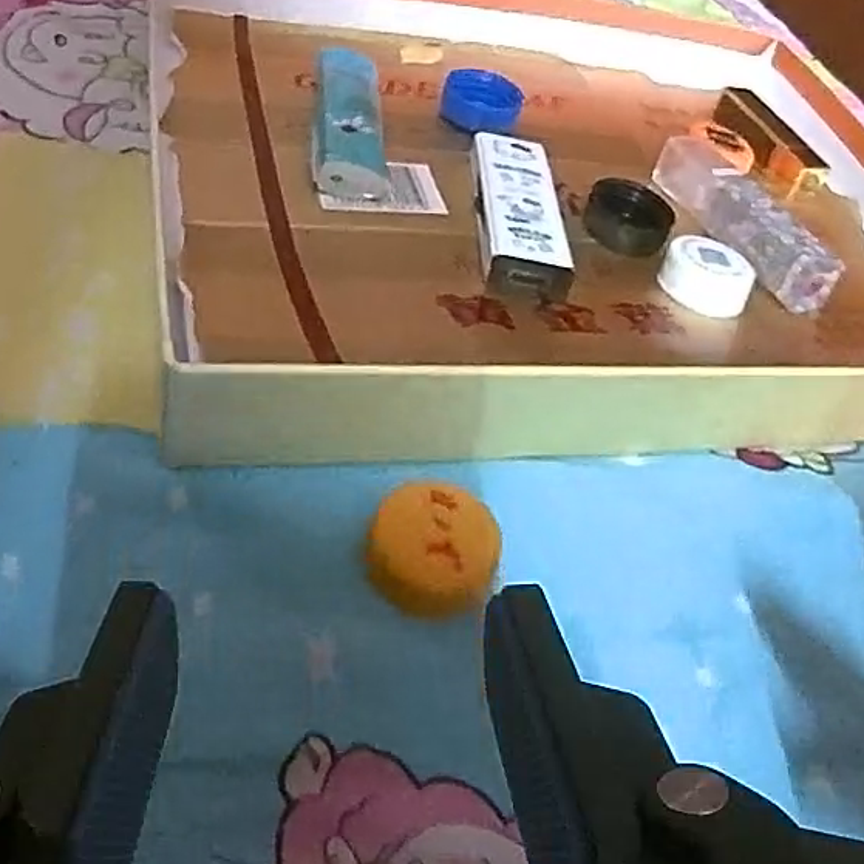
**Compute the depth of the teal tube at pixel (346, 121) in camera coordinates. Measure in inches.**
12.1 inches

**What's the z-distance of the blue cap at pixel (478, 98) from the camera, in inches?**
13.3 inches

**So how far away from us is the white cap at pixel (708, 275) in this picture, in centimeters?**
27.9 centimeters

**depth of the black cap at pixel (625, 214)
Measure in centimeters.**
30.1 centimeters

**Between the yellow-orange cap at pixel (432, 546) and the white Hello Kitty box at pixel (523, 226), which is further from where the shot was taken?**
the white Hello Kitty box

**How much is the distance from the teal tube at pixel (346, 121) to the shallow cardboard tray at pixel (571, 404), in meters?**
0.135 meters

